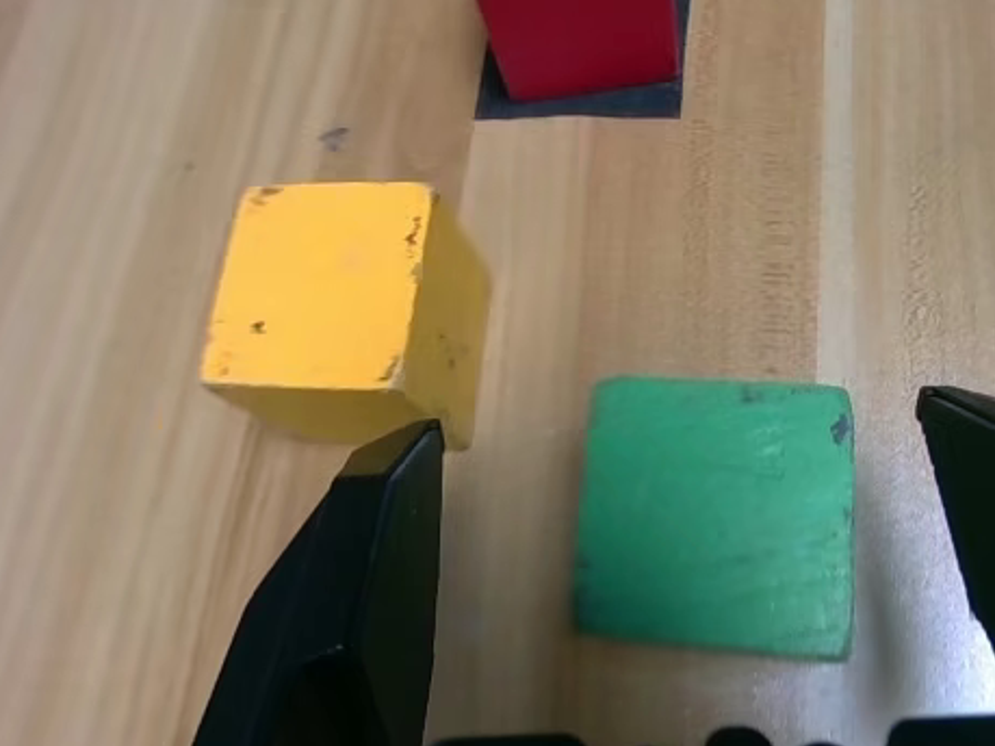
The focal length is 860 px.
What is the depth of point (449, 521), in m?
0.17
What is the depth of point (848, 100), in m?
0.20
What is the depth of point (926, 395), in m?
0.12
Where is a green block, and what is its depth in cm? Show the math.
Position in the image: (714, 517)
Edge pixels: (578, 509), (853, 524)
Span in the image = √((853 − 578)² + (524 − 509)²) = 275 px
Physical span ≈ 4.2 cm
Distance from the camera = focal length × physical span ÷ span in the image = 860 × 4.2 ÷ 275 = 13.1 cm
